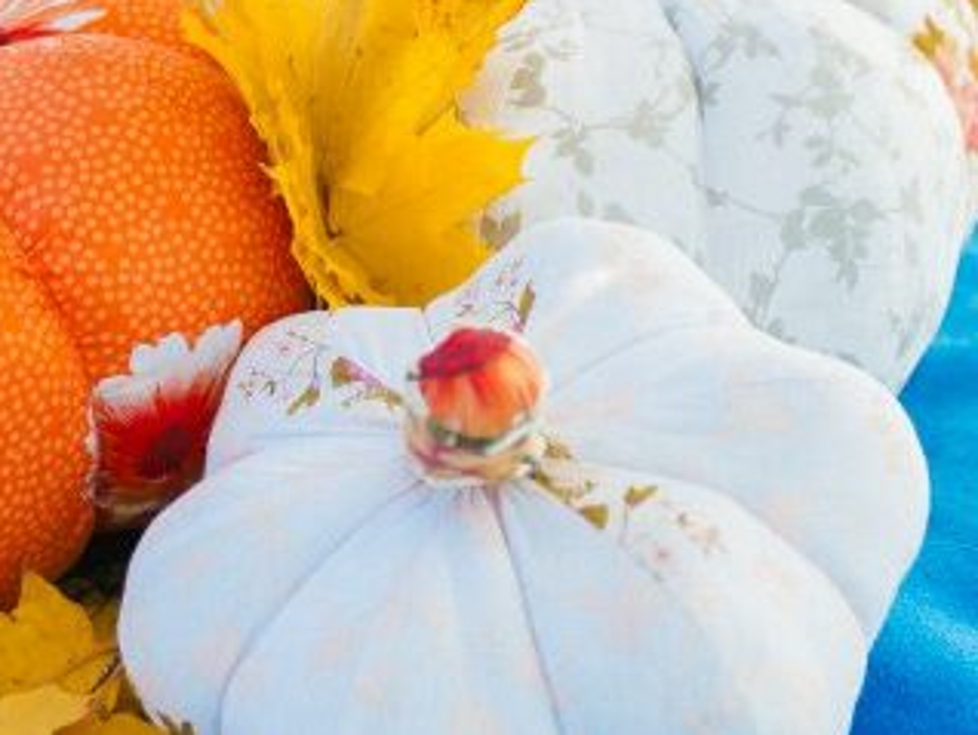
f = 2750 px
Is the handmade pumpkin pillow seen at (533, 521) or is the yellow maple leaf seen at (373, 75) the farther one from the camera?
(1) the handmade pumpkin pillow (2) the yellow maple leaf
(2)
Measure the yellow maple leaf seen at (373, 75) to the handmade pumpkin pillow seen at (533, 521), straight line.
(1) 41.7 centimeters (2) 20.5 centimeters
(2)
